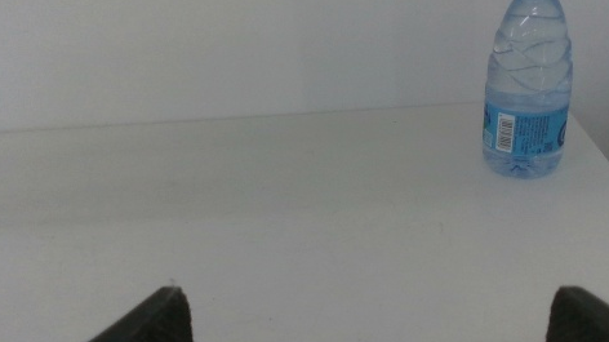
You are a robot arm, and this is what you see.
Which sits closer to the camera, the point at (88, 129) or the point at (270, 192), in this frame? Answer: The point at (270, 192)
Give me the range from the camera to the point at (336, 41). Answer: Roughly 60.0 cm
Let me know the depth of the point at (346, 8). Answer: Roughly 58.0 cm
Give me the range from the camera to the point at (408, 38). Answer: Roughly 59.2 cm
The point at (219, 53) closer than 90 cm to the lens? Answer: Yep
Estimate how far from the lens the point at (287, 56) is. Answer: Roughly 61.2 cm
